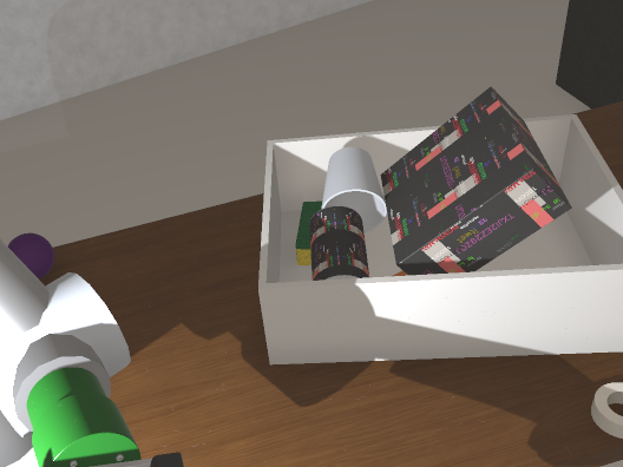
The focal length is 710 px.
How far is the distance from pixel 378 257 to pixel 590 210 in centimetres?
25.9

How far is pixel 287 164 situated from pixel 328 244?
201mm

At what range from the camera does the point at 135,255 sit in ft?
3.24

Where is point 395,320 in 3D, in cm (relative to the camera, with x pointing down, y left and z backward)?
(9.3, -8.9, -77.0)

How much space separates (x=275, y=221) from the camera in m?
0.92

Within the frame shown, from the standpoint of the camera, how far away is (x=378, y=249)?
95.9cm

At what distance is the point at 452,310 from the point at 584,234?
26.8 cm

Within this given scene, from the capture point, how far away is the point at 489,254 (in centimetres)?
77.0

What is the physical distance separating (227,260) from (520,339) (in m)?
0.39

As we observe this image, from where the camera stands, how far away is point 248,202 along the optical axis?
1070mm

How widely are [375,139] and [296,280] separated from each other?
219mm

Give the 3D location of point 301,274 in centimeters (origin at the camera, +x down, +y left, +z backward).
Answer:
(5.3, 1.3, -92.9)

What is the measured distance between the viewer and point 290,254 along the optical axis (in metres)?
0.96

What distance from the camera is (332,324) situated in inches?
30.45

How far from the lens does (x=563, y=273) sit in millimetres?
731

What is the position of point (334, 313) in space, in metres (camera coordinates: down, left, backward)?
(0.085, -0.024, -0.762)

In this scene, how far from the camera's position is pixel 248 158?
2949 mm
